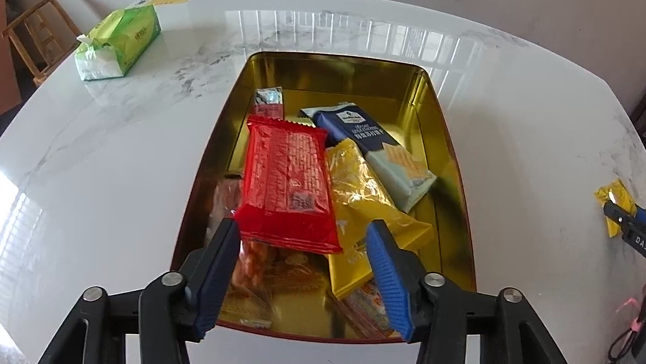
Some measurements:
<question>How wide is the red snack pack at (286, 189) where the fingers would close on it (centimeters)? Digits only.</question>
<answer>5.2</answer>
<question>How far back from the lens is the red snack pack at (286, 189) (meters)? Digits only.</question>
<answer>0.154</answer>
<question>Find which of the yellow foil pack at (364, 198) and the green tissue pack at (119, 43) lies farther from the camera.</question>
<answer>green tissue pack</answer>
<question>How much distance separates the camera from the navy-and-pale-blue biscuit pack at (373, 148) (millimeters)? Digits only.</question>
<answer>210</answer>
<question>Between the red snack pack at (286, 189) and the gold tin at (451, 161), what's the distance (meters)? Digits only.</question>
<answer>0.121</answer>
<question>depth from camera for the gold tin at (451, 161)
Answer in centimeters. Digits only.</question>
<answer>18.4</answer>
